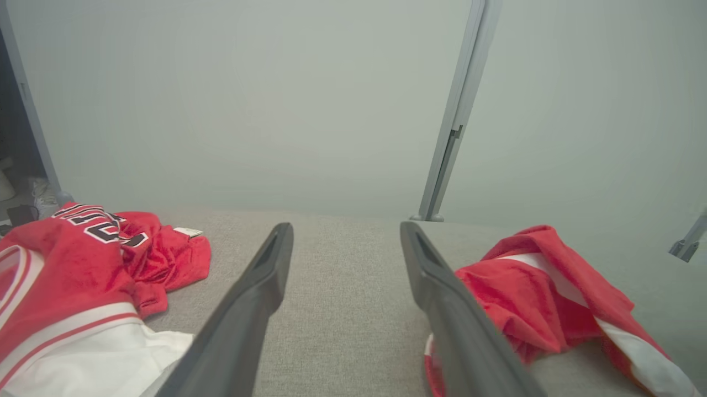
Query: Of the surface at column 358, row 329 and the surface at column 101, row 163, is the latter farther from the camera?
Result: yes
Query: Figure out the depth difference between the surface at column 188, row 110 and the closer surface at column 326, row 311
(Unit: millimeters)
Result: 348 millimetres
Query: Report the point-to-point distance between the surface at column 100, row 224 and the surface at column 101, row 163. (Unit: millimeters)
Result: 585 millimetres
